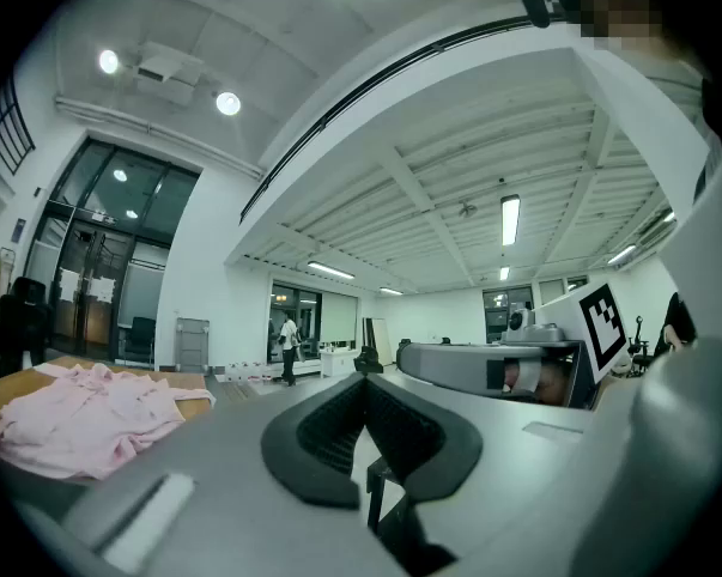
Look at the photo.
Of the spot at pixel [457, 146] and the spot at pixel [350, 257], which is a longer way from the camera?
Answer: The spot at pixel [350, 257]
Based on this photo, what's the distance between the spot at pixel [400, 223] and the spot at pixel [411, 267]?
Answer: About 1.92 meters
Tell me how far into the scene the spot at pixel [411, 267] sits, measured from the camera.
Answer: About 4.21 meters
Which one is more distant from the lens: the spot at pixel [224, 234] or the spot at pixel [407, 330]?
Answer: The spot at pixel [407, 330]
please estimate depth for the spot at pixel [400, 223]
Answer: About 2.46 meters
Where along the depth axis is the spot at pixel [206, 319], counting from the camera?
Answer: About 2.98 meters
